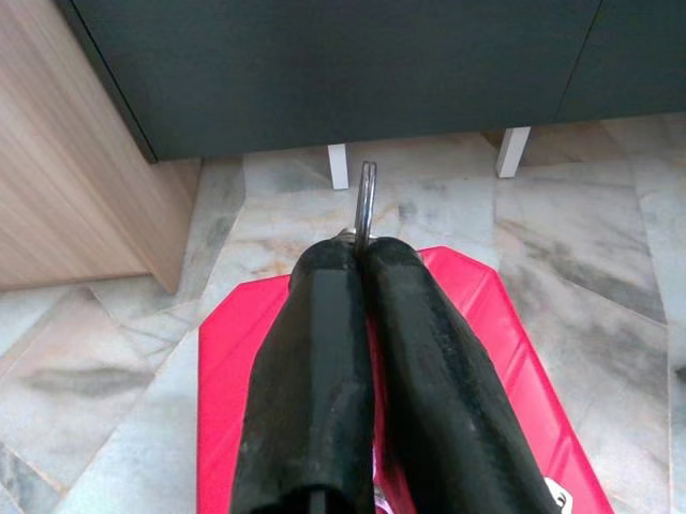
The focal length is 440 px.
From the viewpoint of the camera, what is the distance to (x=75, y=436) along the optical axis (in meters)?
0.758

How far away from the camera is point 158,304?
0.902m

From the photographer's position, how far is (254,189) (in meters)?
1.080

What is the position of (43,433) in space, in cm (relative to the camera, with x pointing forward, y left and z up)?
(76.6, 52.8, -32.1)

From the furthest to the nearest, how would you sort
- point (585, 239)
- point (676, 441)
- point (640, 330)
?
point (585, 239) > point (640, 330) > point (676, 441)

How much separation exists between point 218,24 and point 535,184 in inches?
29.99

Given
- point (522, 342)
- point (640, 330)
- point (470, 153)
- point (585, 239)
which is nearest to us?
point (522, 342)

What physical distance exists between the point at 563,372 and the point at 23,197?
93.0 cm

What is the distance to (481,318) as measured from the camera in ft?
1.153

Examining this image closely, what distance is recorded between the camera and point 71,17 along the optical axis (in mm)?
610

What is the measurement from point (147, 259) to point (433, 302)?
2.732 feet

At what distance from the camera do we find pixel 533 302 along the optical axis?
0.840 meters

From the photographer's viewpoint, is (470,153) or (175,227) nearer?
(175,227)

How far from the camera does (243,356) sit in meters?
0.347

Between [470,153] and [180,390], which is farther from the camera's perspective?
[470,153]

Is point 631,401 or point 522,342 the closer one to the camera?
point 522,342

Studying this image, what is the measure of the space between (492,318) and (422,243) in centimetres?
59.7

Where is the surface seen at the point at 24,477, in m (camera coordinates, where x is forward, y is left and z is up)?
(0.726, 0.530, -0.376)

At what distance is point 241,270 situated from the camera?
3.075 ft

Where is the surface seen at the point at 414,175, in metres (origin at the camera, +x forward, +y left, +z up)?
(1.062, -0.179, 0.190)

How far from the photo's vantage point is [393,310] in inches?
2.65

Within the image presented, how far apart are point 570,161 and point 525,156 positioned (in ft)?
0.345

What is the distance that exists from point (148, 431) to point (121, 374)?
0.131 m
